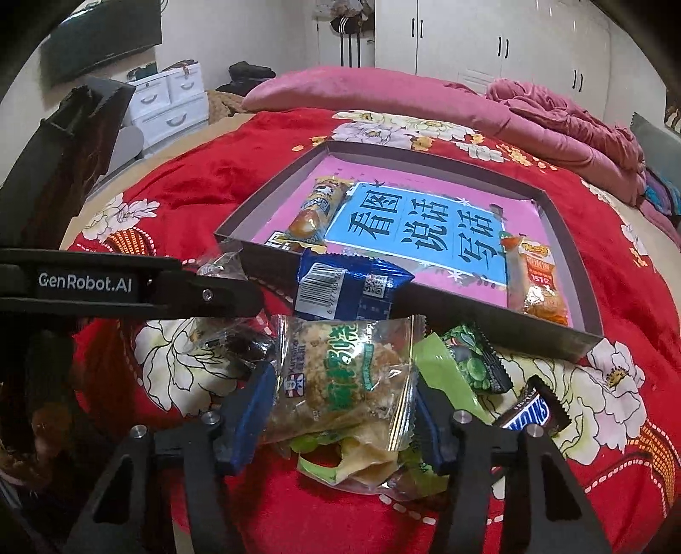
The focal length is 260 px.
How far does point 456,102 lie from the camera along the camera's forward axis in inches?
18.89

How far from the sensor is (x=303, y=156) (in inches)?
10.73

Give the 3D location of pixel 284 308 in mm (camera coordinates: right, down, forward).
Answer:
(-36, 6, 173)

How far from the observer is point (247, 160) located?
13.10 inches

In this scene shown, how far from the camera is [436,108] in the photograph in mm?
479

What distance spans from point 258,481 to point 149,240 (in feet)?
0.84

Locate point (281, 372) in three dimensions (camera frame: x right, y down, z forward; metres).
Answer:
(-0.024, 0.032, 0.108)

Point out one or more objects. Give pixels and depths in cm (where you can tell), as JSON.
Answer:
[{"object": "blue packet", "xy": [349, 290], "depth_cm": 13.1}, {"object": "shallow grey box", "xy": [468, 307], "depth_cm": 13.8}, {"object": "pink quilt", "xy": [553, 111]}, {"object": "green packet", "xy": [473, 362], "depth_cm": 12.1}]

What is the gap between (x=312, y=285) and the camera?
0.441 ft

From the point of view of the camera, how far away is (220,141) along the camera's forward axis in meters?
0.42

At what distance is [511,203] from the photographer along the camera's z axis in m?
0.26

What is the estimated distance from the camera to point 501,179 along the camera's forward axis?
0.26 metres

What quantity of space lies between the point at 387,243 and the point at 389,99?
0.53 metres

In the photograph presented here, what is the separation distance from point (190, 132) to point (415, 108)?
135.4 centimetres

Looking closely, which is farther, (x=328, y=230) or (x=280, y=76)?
(x=280, y=76)

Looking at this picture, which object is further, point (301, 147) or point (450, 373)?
point (301, 147)

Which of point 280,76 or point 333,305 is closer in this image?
point 333,305

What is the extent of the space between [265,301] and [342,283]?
0.07m
